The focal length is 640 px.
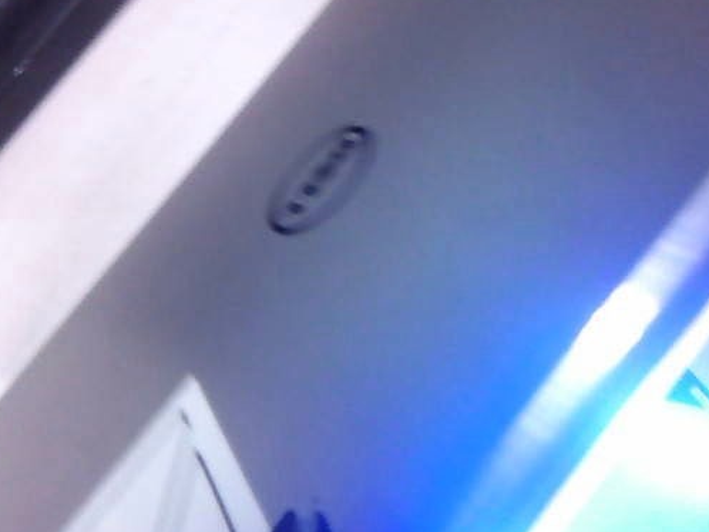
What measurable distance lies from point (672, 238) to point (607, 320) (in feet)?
0.04

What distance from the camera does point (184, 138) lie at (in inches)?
11.29

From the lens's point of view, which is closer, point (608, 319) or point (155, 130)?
point (608, 319)

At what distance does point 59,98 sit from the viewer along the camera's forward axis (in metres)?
0.28

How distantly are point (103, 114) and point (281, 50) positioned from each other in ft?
0.27

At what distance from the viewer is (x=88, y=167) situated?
282 mm

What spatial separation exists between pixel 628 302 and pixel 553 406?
0.055 ft

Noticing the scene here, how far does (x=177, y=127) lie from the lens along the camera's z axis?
11.26 inches

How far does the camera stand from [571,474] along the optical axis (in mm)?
82

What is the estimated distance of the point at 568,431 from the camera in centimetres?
8.3

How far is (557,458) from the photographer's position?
0.271 ft

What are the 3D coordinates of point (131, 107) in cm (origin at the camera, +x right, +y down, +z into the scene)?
(-9.6, -6.9, 28.3)

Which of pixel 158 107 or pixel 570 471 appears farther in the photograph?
pixel 158 107

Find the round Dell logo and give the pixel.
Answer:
(322,179)

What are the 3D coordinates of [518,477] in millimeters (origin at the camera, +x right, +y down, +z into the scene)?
(21, 28, 84)

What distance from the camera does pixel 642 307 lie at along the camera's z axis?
83 millimetres

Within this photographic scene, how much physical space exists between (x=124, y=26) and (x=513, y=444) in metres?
0.26
